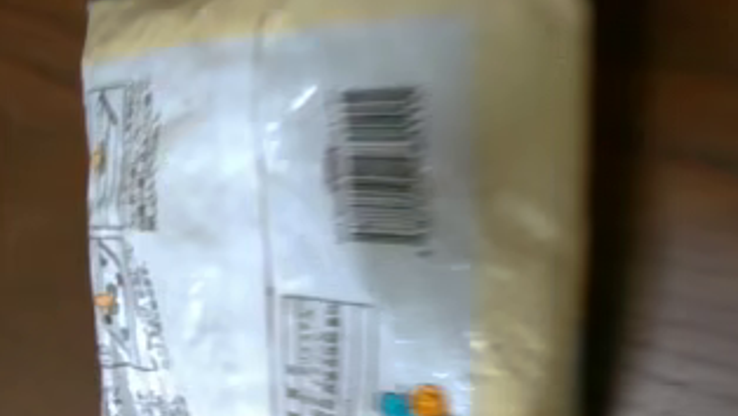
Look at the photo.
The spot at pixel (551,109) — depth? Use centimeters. About 11.4 centimeters.
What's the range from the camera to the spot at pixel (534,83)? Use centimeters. About 11.4 centimeters.
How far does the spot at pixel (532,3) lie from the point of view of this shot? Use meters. About 0.112 meters.
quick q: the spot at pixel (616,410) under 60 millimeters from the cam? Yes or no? No.
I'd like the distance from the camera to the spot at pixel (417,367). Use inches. About 5.0 inches.
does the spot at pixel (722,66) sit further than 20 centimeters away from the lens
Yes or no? No.
